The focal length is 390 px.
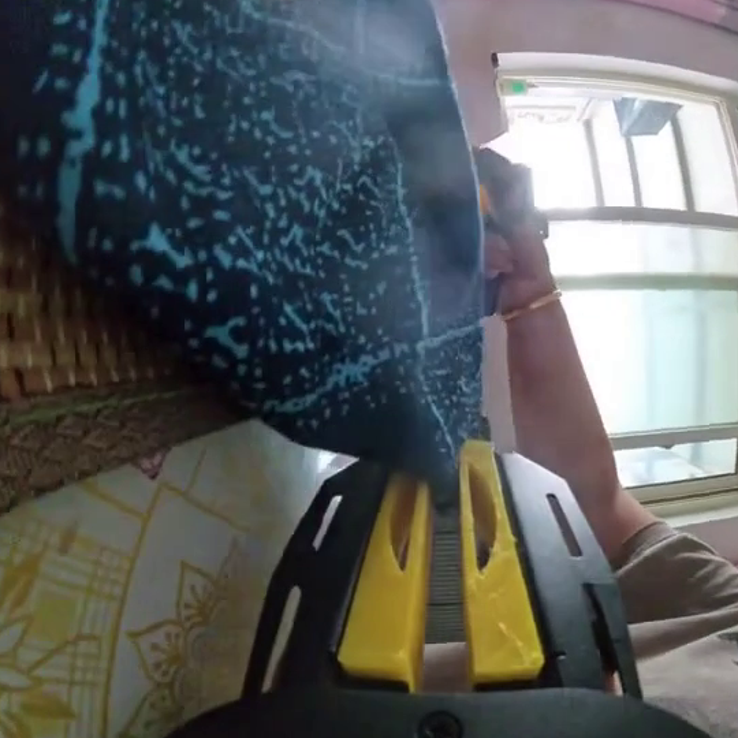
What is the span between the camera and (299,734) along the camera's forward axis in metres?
0.039

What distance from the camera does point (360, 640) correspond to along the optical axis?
0.060 m

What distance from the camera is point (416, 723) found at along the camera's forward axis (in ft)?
0.128

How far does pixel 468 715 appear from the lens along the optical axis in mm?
39

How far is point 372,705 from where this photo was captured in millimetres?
43

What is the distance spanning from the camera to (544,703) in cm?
3.8

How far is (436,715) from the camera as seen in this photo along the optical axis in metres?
0.040

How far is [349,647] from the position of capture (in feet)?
0.194
